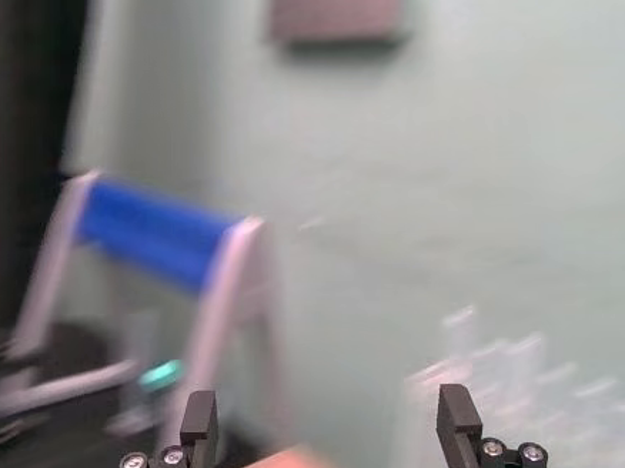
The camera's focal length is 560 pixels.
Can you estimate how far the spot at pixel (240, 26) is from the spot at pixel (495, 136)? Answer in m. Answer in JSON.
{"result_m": 0.540}
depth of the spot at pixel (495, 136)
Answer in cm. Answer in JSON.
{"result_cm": 70.7}
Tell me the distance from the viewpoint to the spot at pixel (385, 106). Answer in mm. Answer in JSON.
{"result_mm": 812}
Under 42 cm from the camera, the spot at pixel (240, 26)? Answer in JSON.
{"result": false}
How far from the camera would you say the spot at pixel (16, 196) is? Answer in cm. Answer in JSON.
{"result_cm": 94.5}
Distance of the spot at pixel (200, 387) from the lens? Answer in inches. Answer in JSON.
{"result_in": 18.0}
